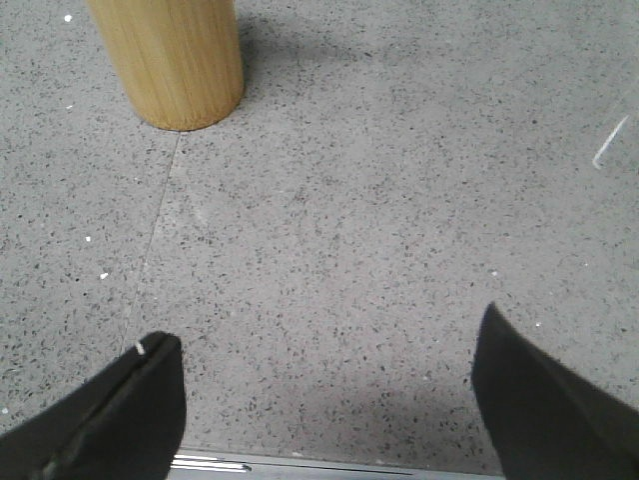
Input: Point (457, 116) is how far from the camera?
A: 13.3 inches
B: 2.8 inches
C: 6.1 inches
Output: A
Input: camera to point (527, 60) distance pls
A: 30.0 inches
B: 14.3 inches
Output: B
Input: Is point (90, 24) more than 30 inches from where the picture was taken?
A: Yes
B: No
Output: B
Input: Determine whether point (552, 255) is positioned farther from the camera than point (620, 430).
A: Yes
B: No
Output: A
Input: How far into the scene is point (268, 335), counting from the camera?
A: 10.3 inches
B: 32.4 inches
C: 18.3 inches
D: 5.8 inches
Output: A
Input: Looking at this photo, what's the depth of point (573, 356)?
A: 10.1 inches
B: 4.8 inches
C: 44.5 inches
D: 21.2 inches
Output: A
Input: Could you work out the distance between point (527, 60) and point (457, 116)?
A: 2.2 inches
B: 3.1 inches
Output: B
